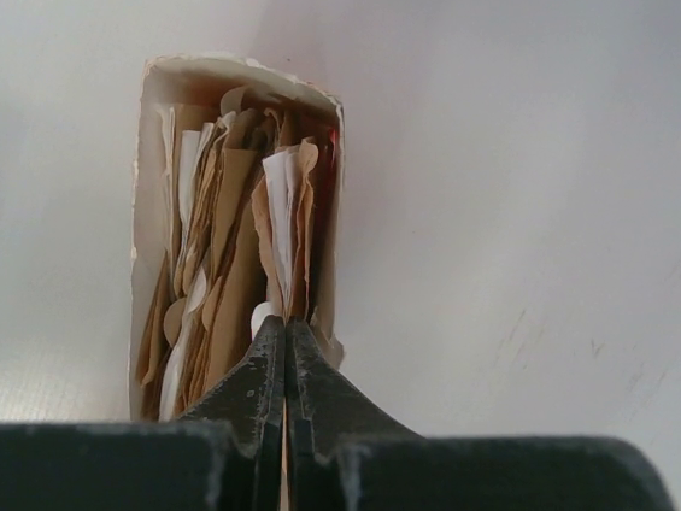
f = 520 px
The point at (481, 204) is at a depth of 0.295 m.
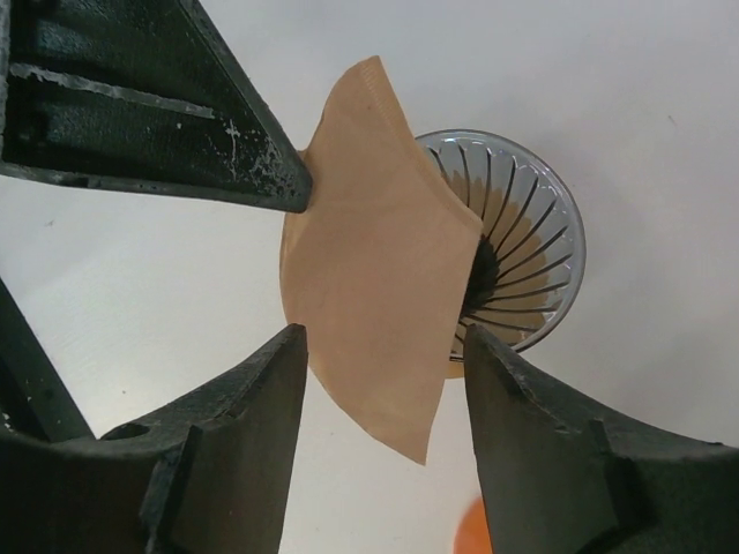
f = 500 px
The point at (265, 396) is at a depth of 0.100 m.
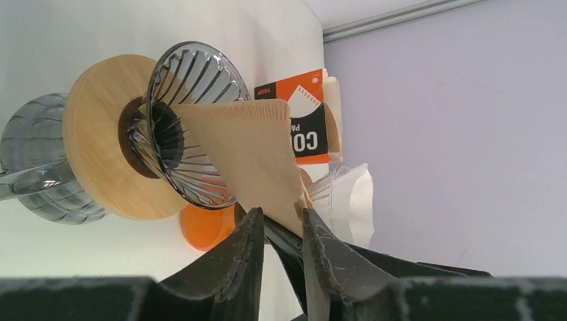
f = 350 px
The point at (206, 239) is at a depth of 0.446 m.
